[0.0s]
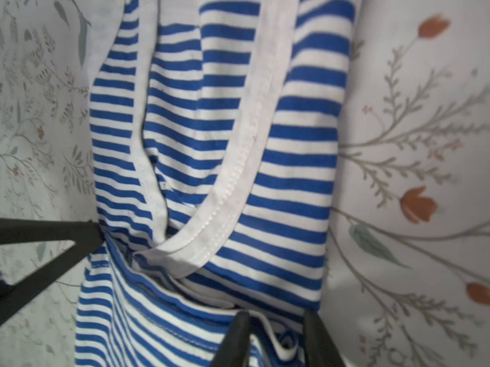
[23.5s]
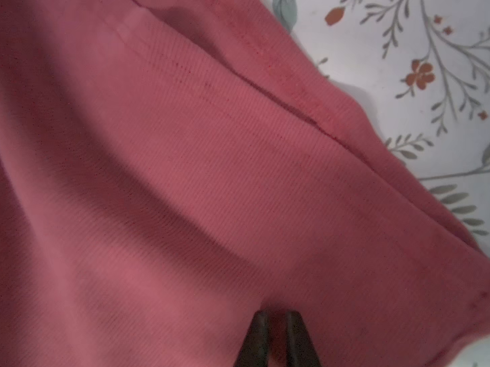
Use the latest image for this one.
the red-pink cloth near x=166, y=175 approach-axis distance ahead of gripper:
0.031 meters
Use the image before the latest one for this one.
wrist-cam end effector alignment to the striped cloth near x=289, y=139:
0.006 meters to the right / 0.066 meters up
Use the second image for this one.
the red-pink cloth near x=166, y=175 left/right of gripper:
left
